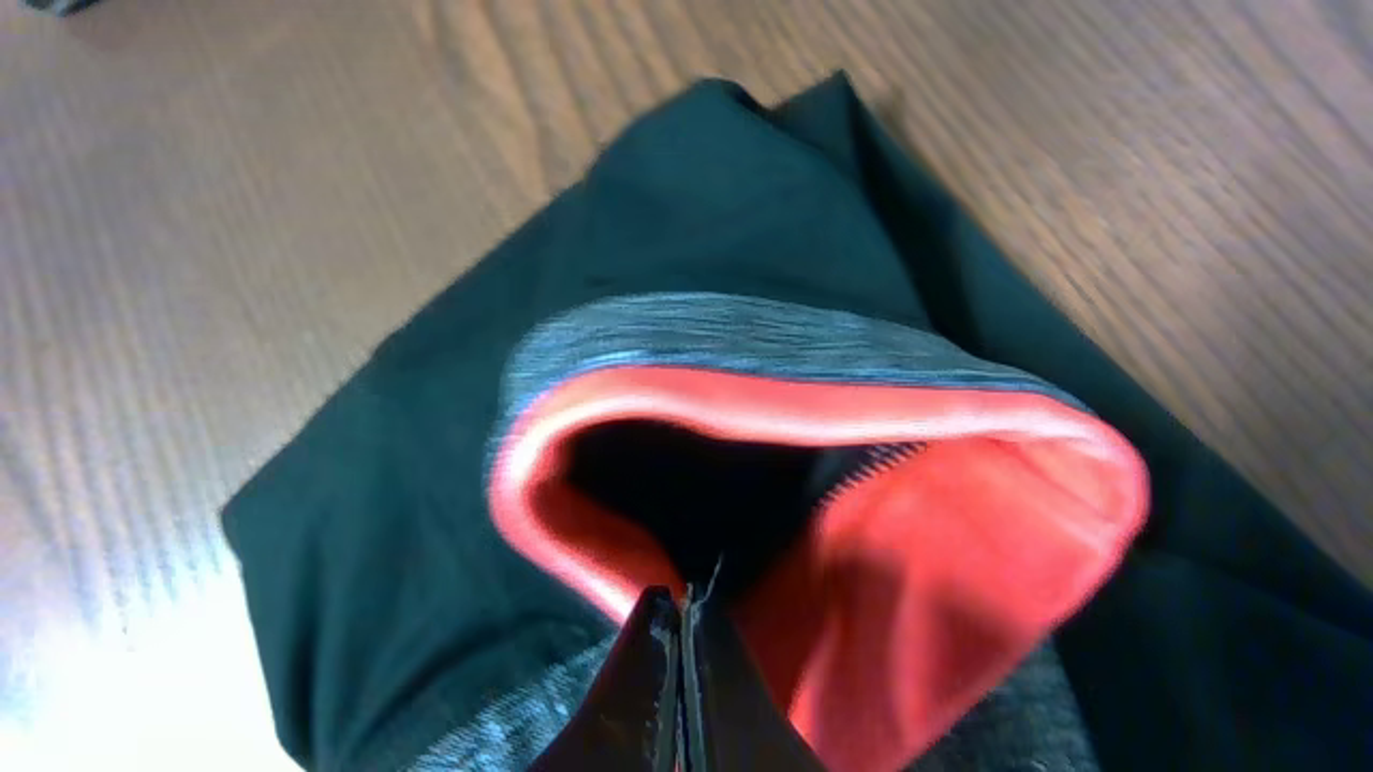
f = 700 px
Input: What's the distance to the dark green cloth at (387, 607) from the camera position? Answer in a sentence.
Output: The distance from the camera to the dark green cloth at (387, 607) is 147 mm.
